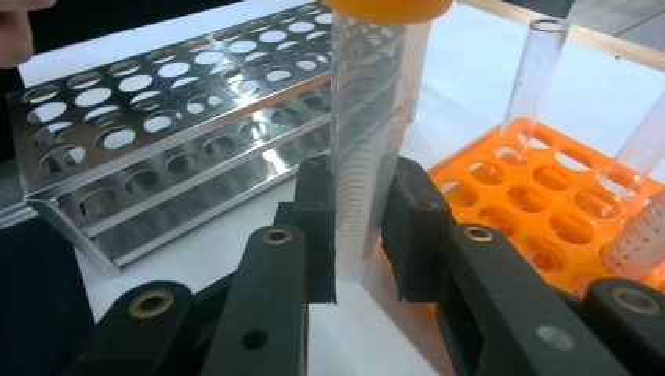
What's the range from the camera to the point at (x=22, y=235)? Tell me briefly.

Depth: 28.2 centimeters.

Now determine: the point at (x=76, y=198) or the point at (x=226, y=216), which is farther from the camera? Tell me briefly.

Looks like the point at (x=226, y=216).

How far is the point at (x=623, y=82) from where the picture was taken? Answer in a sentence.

It's 31.9 centimeters away.

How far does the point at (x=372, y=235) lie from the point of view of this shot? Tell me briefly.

Estimated at 10.0 centimeters.

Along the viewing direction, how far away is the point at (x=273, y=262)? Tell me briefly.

Close to 6.4 centimeters.

